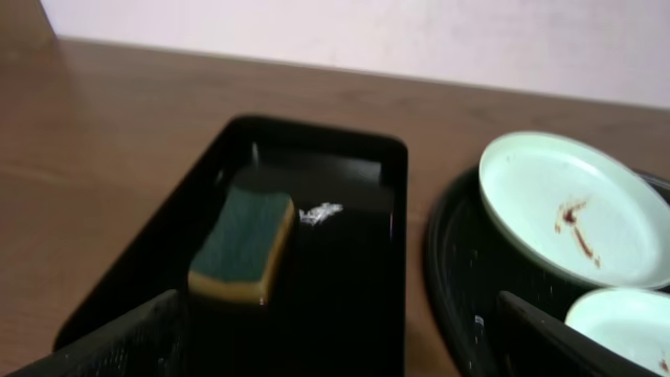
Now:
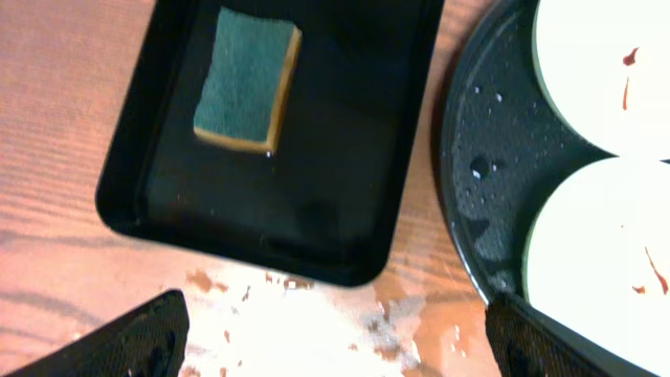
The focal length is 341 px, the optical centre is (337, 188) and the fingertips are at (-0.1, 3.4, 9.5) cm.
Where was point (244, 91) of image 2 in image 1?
[243, 244]
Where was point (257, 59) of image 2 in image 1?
[257, 221]
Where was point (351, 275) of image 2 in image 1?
out of view
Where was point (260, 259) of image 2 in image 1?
out of view
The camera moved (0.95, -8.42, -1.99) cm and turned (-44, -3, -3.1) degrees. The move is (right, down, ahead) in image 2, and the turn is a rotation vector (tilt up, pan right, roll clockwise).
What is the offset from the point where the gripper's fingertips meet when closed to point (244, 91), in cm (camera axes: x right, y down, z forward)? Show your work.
Same point in image 1: (243, 244)
Lens distortion: small
Corrected for the turn = (243, 244) rotated by (44, 3, 3.1) degrees = (251, -53)
Disparity in y = -53 - 91 = -144 px
Pixels from centre = -53 - 188 = -241 px
Depth = (focal length * move down - pixels from centre * move ahead) / disparity = (341 * (-8.42) - (-241) * (-1.99)) / (-144) = (-2871.22 - 479.59) / (-144) = -3350.81 / (-144) = 23.3 cm
Right of the camera = (x - centre x) * depth / focal length = (244 - 337) * 23.3 / 341 = -6.4 cm
Down from the camera = (y - centre y) * depth / focal length = (91 - 188) * 23.3 / 341 = -6.6 cm
Offset = (right, down, depth) - fingertips = (-6.4, -6.6, 23.3) - (-0.1, 3.4, 9.5) = (-6.3, -10.0, 13.8) cm
If I closed now, would that point be between the fingertips? no
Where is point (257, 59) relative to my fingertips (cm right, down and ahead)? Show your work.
Same point in image 1: (257, 221)
Lens distortion: small
Corrected for the turn = (257, 221) rotated by (44, 3, 3.1) degrees = (264, -87)
Disparity in y = -87 - 59 = -146 px
Pixels from centre = -87 - 188 = -275 px
Depth = (focal length * move down - pixels from centre * move ahead) / disparity = (341 * (-8.42) - (-275) * (-1.99)) / (-146) = (-2871.22 - 547.25) / (-146) = -3418.47 / (-146) = 23.4 cm
Right of the camera = (x - centre x) * depth / focal length = (257 - 337) * 23.4 / 341 = -5.5 cm
Down from the camera = (y - centre y) * depth / focal length = (59 - 188) * 23.4 / 341 = -8.9 cm
Offset = (right, down, depth) - fingertips = (-5.5, -8.9, 23.4) - (-0.1, 3.4, 9.5) = (-5.4, -12.3, 13.9) cm
If I closed now, would that point be between the fingertips? no
